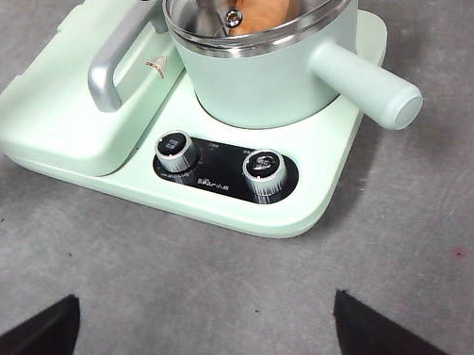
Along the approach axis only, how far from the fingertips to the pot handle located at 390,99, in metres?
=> 0.177
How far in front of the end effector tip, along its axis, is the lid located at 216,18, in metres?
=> 0.283
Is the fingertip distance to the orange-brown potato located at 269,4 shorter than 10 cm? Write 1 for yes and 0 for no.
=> 0
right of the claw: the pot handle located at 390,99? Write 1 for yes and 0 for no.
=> 1
